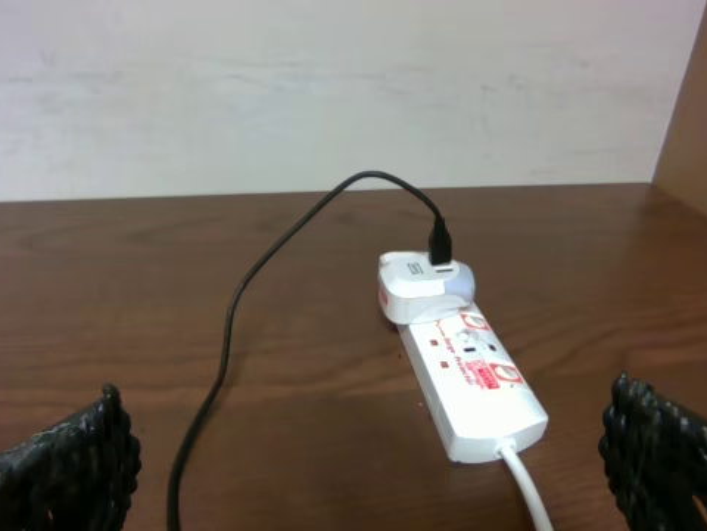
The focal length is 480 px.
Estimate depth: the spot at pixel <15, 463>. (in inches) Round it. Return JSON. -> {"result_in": 3}
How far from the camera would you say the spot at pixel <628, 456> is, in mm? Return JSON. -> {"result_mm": 84}
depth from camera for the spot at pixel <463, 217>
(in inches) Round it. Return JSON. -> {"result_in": 22}
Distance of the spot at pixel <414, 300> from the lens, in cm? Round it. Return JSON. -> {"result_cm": 34}
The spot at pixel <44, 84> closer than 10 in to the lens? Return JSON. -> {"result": false}
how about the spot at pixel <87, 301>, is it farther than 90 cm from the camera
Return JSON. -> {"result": false}
